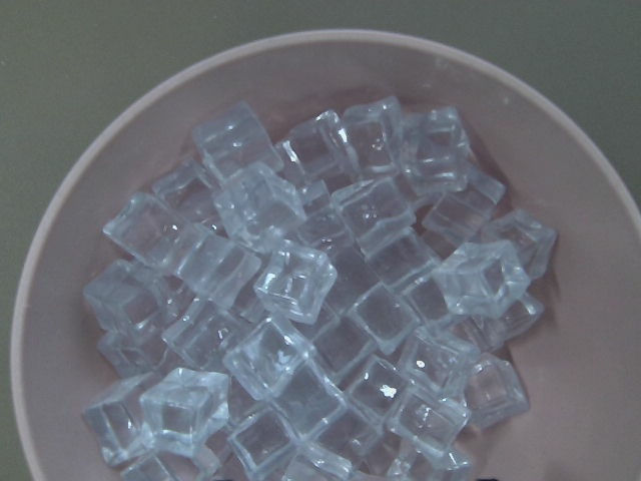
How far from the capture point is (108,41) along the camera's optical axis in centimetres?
23.7

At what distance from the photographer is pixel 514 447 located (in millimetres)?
192

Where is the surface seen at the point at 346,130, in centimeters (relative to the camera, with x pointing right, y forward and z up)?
(0.9, 17.3, 4.2)

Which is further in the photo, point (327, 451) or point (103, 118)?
point (103, 118)

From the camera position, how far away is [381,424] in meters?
0.188

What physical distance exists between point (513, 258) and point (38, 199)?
0.742ft

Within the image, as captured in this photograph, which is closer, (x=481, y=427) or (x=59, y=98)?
(x=481, y=427)

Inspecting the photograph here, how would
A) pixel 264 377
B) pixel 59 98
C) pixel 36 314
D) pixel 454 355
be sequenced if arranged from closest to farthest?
pixel 36 314, pixel 264 377, pixel 454 355, pixel 59 98

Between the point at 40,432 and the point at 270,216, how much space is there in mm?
99

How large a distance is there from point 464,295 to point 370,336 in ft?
0.136

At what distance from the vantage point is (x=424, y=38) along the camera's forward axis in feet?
0.779

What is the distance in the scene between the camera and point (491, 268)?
16.4cm

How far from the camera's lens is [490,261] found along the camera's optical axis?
0.164m

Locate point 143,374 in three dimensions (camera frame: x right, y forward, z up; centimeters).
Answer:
(-6.5, 17.1, -4.8)

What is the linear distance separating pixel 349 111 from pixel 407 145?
2.5 cm

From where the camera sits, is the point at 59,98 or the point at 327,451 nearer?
the point at 327,451

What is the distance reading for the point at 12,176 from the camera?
9.35 inches

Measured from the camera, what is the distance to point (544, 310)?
0.190 m

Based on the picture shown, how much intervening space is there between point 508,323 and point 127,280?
5.85 inches

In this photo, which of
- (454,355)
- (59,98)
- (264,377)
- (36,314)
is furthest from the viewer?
(59,98)

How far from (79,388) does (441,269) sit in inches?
5.32

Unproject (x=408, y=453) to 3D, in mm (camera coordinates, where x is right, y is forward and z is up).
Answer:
(36, 190, -86)

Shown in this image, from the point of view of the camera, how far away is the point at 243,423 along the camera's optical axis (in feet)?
0.567
